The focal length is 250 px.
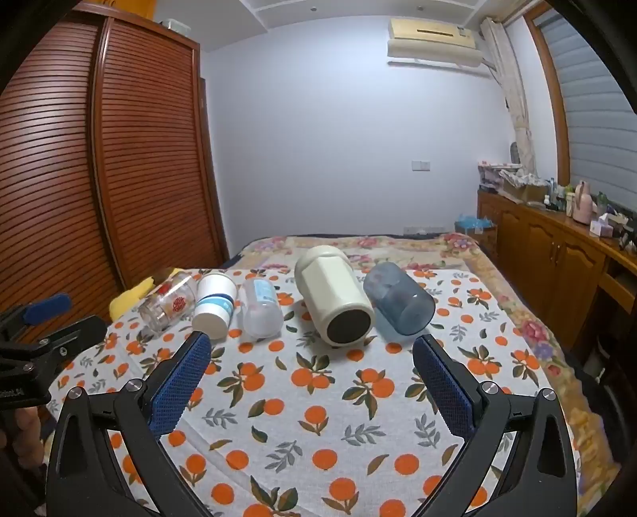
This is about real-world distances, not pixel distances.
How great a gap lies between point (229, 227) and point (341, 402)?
249.8 cm

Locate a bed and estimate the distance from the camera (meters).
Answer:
(319, 398), 0.224 meters

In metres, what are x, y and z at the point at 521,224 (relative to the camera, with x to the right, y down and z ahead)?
(1.442, -0.272, 1.210)

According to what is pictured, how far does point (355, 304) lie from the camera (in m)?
0.27

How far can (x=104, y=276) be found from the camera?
0.67 metres

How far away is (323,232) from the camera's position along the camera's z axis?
2342 mm

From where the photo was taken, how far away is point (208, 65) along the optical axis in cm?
177.3

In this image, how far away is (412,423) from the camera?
0.586 feet

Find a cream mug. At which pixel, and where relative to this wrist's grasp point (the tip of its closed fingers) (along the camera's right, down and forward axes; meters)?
(333, 297), offset (0.024, 0.002, 0.148)

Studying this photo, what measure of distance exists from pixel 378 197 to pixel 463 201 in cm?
85.0

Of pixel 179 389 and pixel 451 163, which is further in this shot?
pixel 451 163

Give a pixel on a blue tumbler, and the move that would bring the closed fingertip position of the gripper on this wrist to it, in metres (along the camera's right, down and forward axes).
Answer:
(398, 298), offset (0.107, 0.007, 0.161)

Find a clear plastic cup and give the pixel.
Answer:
(261, 307)

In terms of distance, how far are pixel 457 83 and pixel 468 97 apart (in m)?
0.17

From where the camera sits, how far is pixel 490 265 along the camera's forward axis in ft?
3.10

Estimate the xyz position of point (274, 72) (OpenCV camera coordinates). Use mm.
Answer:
(-345, -1791, 1770)

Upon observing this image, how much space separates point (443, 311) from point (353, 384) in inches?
7.54

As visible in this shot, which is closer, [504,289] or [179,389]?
[179,389]

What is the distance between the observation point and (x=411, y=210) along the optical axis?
2.11m

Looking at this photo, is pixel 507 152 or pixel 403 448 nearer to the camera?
pixel 403 448

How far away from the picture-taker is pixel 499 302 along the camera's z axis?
0.70 m
